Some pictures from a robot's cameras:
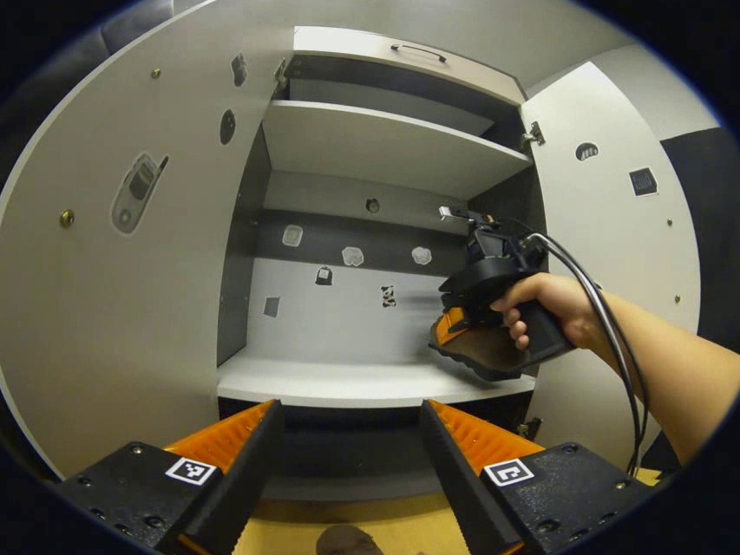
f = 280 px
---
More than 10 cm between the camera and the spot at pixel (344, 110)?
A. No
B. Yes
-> B. Yes
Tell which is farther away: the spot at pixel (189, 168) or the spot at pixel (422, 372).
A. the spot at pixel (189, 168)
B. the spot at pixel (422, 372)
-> B. the spot at pixel (422, 372)
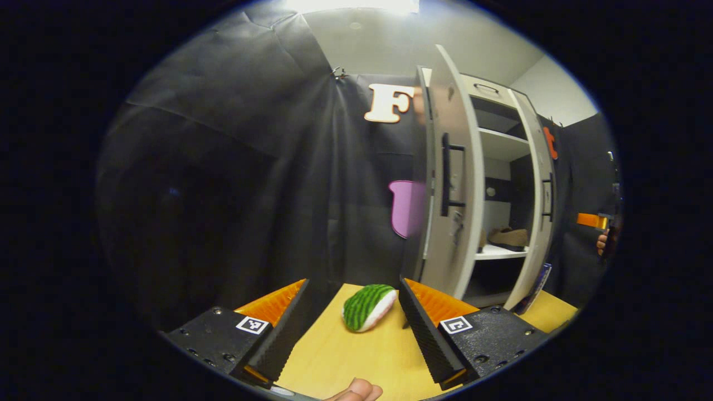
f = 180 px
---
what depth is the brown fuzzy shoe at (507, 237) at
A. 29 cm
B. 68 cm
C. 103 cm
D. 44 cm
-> D. 44 cm
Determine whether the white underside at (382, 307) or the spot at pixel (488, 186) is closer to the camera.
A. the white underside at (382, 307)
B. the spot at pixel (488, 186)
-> A. the white underside at (382, 307)
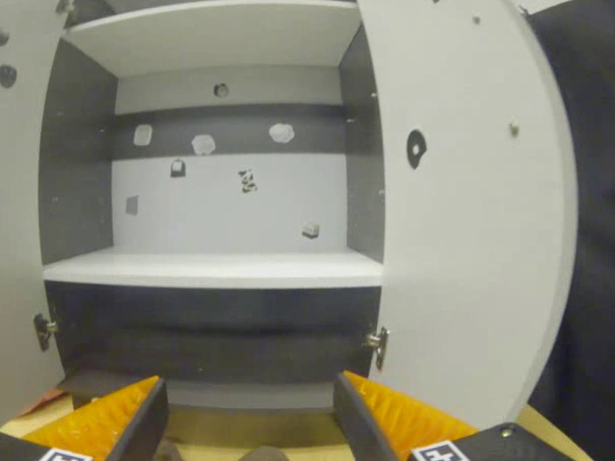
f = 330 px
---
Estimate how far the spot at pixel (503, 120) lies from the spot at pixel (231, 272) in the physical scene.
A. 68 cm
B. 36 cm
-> B. 36 cm
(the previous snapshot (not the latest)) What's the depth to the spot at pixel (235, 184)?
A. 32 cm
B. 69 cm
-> A. 32 cm
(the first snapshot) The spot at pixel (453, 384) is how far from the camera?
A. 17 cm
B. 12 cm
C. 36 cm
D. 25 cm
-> C. 36 cm
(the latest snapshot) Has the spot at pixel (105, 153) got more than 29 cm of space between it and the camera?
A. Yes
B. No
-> A. Yes
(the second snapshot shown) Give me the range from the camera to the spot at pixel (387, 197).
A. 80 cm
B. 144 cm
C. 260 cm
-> A. 80 cm
